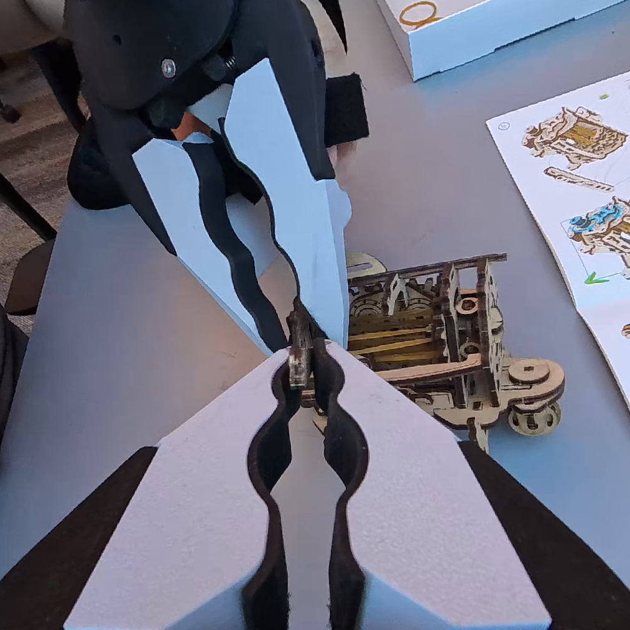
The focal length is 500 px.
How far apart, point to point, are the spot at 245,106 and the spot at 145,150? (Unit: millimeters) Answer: About 46 mm apart.
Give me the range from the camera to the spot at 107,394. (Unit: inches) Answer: Its depth is about 12.0 in.
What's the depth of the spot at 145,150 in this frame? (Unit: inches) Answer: Around 7.9 in.
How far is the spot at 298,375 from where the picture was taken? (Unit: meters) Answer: Around 0.123 m.
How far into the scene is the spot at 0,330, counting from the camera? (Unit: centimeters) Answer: I'd estimate 35.9 cm.
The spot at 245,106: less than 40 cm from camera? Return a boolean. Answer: true
